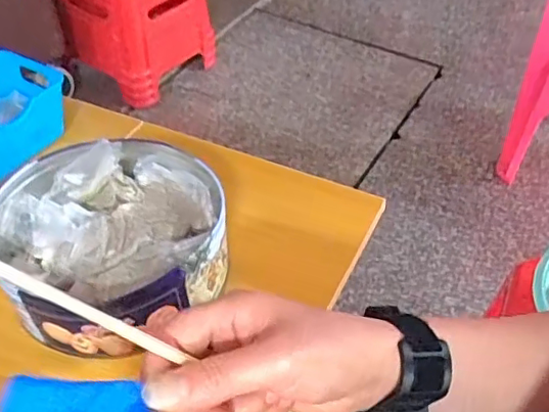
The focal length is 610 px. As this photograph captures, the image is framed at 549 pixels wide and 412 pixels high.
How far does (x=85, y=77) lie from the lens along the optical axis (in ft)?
4.862

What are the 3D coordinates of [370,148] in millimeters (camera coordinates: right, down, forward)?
(221, -129, 1390)

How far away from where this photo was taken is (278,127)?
1452 mm

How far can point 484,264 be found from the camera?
1.141m

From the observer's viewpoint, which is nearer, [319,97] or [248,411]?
[248,411]

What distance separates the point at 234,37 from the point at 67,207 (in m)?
1.172

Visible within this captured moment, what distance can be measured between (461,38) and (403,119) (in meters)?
0.391

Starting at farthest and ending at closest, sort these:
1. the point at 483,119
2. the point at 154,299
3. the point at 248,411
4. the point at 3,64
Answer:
the point at 483,119, the point at 3,64, the point at 154,299, the point at 248,411

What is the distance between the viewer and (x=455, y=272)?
112.9cm

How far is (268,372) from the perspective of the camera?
28.7cm

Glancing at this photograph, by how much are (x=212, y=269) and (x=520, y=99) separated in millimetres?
906

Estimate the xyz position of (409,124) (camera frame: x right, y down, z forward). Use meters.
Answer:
(0.321, -0.191, 1.438)

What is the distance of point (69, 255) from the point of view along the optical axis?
0.531 metres

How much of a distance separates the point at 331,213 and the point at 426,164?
803 mm

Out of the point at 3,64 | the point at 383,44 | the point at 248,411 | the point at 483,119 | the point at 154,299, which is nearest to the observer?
the point at 248,411

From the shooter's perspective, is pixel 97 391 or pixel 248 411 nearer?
pixel 97 391

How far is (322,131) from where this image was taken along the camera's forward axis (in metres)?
1.423

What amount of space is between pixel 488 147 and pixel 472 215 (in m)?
0.213

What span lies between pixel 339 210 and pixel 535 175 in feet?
2.807

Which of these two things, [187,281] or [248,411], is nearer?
[248,411]

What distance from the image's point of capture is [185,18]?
1482 millimetres

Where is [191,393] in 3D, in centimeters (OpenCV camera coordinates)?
(-3.9, 8.9, 28.4)

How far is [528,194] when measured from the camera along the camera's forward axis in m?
1.258
